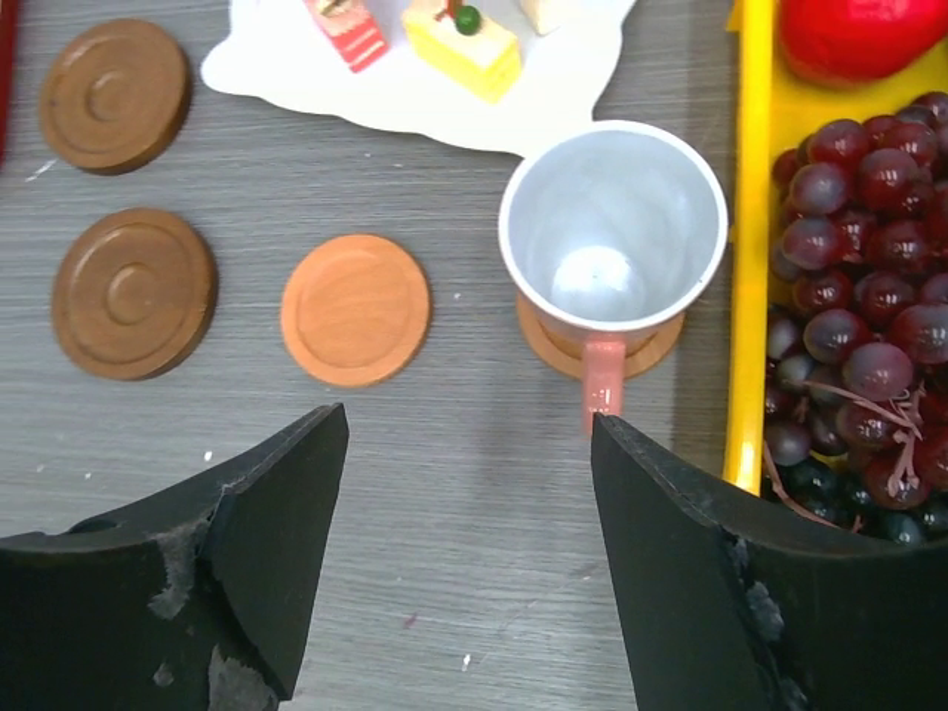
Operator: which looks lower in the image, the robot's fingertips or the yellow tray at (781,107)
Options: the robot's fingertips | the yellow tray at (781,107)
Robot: the robot's fingertips
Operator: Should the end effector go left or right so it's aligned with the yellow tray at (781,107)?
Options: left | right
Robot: right
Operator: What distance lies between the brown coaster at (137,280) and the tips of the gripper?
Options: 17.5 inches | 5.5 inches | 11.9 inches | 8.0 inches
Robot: 11.9 inches
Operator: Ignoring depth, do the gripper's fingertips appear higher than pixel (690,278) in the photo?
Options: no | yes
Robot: no
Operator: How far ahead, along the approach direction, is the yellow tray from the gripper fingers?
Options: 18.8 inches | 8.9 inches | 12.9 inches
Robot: 8.9 inches
